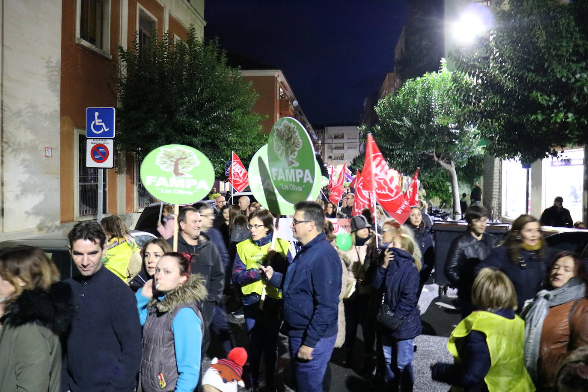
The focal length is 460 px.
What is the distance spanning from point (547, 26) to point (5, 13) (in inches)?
481

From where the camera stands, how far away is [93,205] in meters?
15.0

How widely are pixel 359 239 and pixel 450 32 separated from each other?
27501 millimetres

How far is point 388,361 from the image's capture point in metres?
4.39

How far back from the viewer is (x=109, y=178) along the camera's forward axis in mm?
15797

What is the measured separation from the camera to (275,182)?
4656 millimetres

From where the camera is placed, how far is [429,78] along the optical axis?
23734 mm

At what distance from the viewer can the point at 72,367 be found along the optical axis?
2596 mm

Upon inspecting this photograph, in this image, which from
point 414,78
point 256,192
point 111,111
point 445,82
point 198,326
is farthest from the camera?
point 414,78

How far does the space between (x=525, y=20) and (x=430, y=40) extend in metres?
34.0

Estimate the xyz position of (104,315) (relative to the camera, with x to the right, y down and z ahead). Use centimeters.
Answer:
(-108, 68, 262)

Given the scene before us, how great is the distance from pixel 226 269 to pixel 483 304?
3.97 metres

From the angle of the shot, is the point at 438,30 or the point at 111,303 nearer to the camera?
the point at 111,303

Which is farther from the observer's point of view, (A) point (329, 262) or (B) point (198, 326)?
(A) point (329, 262)

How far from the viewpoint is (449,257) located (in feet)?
16.6

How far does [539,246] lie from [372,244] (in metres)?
1.85

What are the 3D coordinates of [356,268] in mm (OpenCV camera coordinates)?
(726, 835, 5305)

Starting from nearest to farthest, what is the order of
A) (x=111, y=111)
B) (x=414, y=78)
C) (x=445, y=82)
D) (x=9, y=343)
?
(x=9, y=343)
(x=111, y=111)
(x=445, y=82)
(x=414, y=78)

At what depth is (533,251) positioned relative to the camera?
4.21m

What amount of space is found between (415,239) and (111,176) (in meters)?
12.3

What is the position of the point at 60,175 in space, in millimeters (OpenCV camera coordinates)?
(-6749, -601, 13266)

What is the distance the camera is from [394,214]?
653cm
